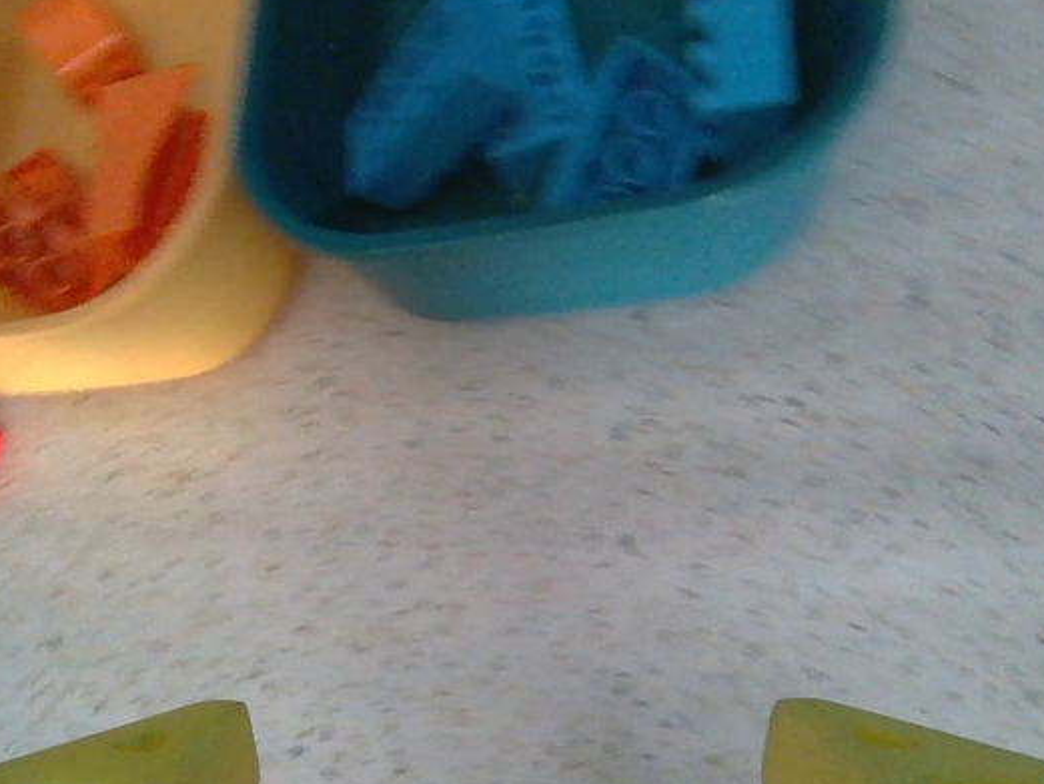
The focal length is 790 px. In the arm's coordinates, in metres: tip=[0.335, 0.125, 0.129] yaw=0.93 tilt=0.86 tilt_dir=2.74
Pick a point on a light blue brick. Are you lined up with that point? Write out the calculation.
Light blue brick: at (441, 91)
Spot straight below the gripper: (630, 743)
Offset right in the image ≈ -0.035 m
Offset up in the image ≈ 0.172 m
Image right, in the arm's axes = (cos(yaw), sin(yaw)) = (cos(0.93), sin(0.93)) = (0.598, 0.802)
Image up, in the arm's axes = (-sin(yaw), cos(yaw)) = (-0.802, 0.598)
Move = offset right × image right + offset up × image up = -0.035 × (0.598, 0.802) + 0.172 × (-0.802, 0.598) = (-0.159, 0.075) m
Goal = tip + move = (0.335, 0.125) + (-0.159, 0.075) = (0.176, 0.200) m
Length of the move = √((-0.159)² + 0.075²) = 0.176 m
Lined up (within 0.02 m)? 0.176 ≥ 0.02, so no
